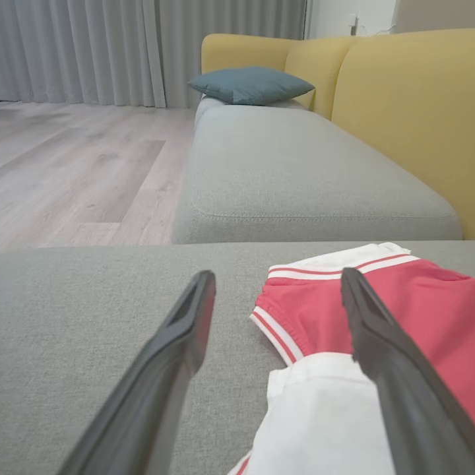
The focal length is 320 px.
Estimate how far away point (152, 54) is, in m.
3.074
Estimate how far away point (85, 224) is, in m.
1.145
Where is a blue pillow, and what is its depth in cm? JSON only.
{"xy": [251, 86], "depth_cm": 149.5}
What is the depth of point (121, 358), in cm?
23.1
